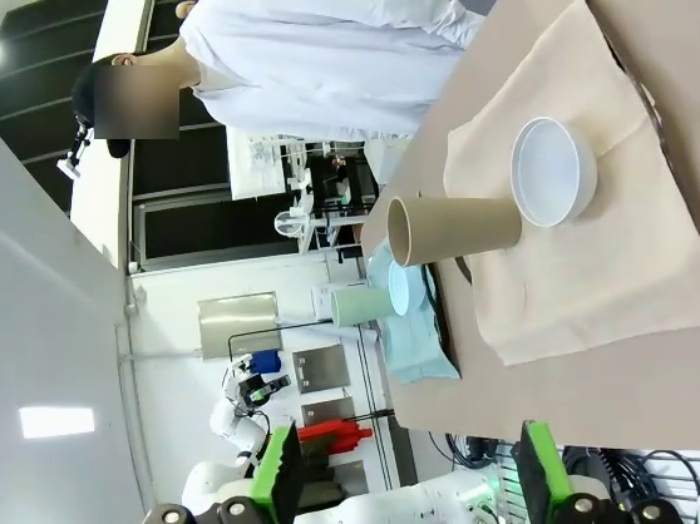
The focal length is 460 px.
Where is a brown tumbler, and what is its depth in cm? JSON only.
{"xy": [429, 231], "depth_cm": 52.0}
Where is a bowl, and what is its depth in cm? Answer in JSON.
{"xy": [555, 172], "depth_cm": 47.4}
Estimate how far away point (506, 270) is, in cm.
62.7
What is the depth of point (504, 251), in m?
0.621
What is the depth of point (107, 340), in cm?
334.5
